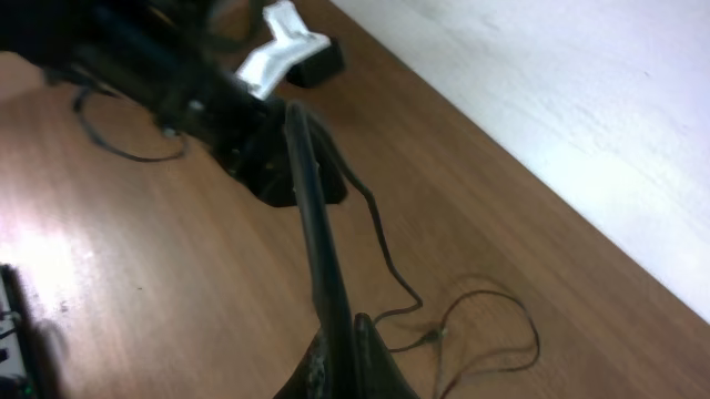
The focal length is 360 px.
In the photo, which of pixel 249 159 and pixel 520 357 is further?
pixel 520 357

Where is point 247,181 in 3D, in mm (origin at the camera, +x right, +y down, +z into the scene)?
(-73, -12, 254)

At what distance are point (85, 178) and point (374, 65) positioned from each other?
0.56 meters

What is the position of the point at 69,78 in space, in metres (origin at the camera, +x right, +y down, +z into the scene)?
(-0.149, -0.063, 0.187)

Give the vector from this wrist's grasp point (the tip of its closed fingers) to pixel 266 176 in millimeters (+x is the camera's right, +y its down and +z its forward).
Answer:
(-60, -50, 159)

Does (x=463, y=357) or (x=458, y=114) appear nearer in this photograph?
(x=463, y=357)

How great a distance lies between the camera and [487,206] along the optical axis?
22.50 inches

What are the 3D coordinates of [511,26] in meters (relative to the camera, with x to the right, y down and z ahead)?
(0.225, -0.242, 0.502)

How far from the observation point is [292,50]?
0.28 metres

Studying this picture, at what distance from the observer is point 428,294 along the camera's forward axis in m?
0.50

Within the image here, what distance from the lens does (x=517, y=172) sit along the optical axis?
0.60 metres

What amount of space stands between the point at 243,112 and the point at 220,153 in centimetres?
3.5

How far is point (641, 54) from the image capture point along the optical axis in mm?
391

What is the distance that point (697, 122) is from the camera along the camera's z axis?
14.97 inches

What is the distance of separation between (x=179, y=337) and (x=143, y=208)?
0.714 feet

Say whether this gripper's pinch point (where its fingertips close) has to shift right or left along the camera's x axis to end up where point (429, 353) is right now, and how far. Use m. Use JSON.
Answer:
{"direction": "right", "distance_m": 0.101}

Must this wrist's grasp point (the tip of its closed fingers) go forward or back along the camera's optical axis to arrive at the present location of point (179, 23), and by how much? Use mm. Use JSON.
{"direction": "forward", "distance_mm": 115}

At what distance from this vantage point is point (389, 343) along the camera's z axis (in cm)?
46.9

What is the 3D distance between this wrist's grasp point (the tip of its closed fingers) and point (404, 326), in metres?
0.41

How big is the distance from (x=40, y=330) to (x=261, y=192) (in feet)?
1.48

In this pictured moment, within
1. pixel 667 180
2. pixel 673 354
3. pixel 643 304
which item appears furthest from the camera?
pixel 643 304

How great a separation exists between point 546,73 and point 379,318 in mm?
407

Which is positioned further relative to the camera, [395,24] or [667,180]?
[395,24]

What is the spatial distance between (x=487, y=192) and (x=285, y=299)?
0.36 meters

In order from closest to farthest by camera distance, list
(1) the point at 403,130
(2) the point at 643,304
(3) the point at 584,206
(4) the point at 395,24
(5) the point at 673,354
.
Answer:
(5) the point at 673,354, (2) the point at 643,304, (3) the point at 584,206, (1) the point at 403,130, (4) the point at 395,24

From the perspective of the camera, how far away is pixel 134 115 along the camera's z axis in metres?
0.67

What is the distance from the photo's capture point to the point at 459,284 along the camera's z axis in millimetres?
509
